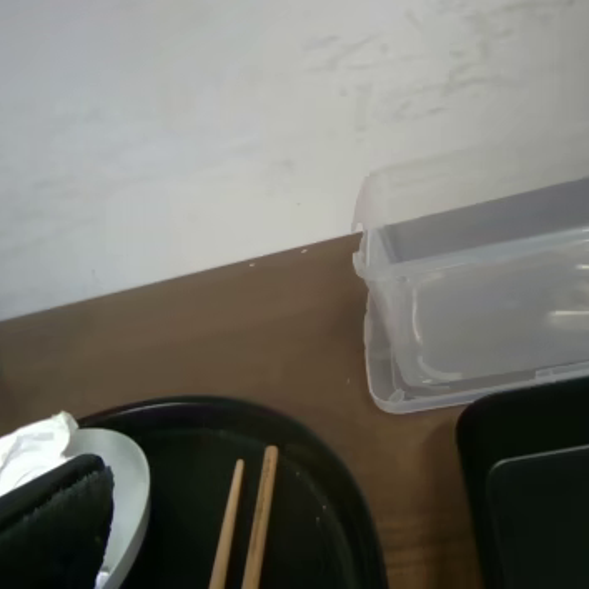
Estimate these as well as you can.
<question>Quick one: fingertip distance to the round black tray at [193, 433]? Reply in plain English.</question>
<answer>The Euclidean distance from the gripper fingertips to the round black tray at [193, 433] is 31.9cm.</answer>
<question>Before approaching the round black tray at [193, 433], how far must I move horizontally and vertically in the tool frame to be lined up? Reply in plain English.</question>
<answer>To center the round black tray at [193, 433] on the tool axis, the gripper moves 12.2cm left and 18.1cm down.</answer>
